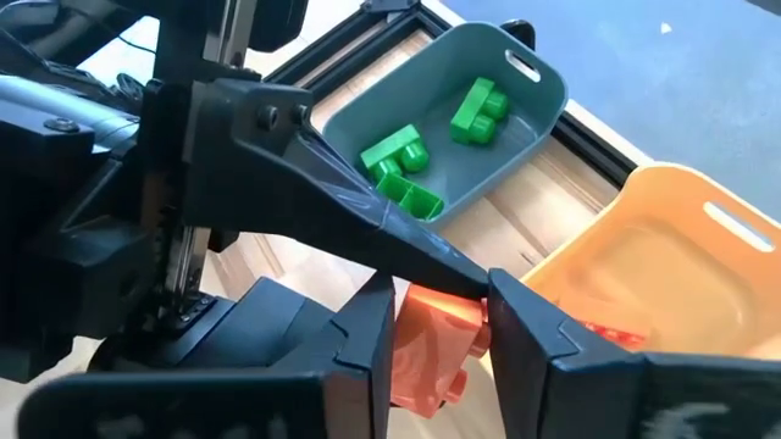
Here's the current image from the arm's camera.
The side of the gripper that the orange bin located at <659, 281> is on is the right.
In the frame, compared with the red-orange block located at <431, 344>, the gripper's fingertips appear higher.
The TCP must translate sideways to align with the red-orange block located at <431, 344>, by 2 millimeters to the left.
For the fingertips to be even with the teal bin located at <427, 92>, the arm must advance 345 millimeters.
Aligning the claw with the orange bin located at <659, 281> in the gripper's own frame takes 202 millimeters to the right and 102 millimeters down.
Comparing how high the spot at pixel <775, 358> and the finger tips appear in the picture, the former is lower.
